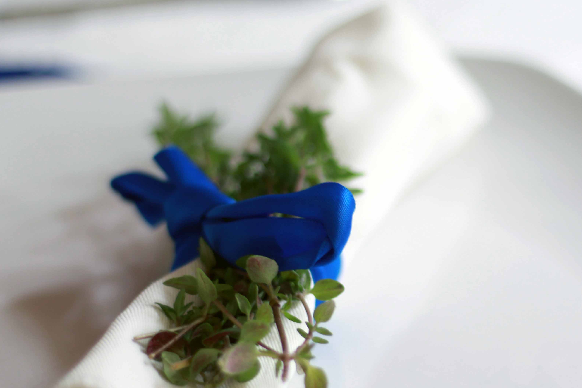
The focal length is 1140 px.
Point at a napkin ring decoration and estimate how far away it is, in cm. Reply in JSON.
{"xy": [241, 274], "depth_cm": 34.0}
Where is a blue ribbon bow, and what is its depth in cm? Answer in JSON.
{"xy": [242, 217], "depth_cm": 34.0}
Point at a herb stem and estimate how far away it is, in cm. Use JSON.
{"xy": [280, 330], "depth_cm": 31.3}
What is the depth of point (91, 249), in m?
0.400
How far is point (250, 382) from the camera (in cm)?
31.3
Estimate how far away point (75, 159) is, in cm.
45.0
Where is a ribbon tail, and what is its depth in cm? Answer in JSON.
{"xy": [143, 194], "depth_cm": 37.8}
